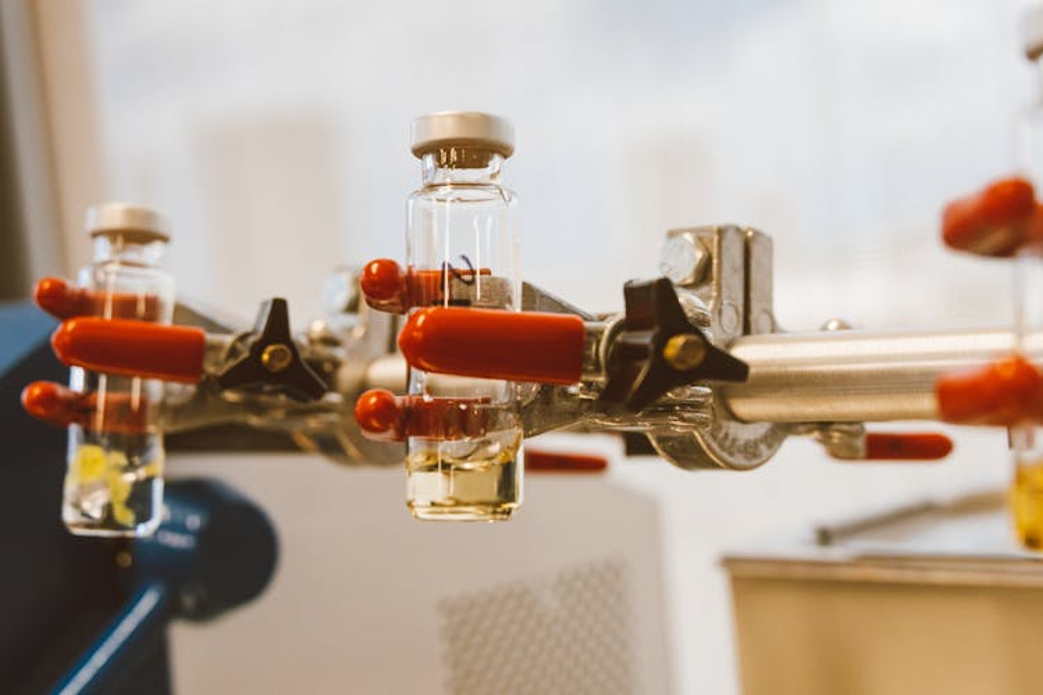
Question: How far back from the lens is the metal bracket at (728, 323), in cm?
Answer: It's roughly 32.8 centimeters from the lens.

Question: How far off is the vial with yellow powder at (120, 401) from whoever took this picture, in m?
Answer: Roughly 0.384 meters from the viewpoint.

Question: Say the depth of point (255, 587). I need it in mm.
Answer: 459 millimeters from the camera.

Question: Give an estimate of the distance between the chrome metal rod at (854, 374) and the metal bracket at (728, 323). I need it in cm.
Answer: My estimate is 3.4 centimeters.

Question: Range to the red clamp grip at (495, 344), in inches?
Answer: Looks like 11.1 inches.

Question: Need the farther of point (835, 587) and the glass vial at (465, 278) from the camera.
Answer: I'd go with point (835, 587).

